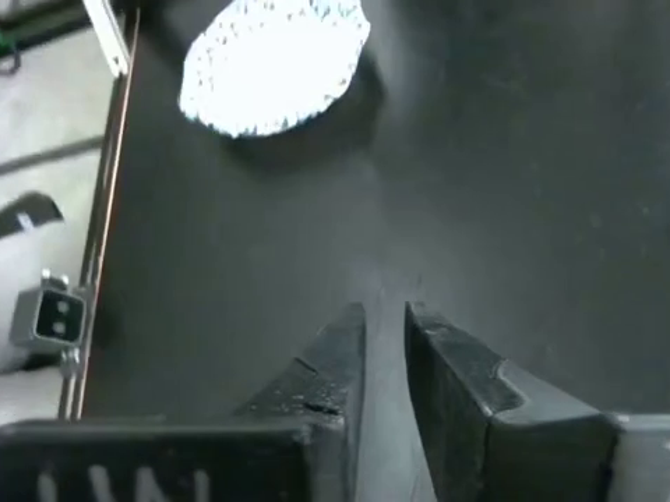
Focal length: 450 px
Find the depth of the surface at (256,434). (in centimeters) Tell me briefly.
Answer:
3.5 cm, roughly.
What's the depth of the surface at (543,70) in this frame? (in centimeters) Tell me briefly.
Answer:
About 37.2 cm.
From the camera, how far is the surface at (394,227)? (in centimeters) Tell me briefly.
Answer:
Roughly 36.1 cm.
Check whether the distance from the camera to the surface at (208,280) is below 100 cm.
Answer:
yep
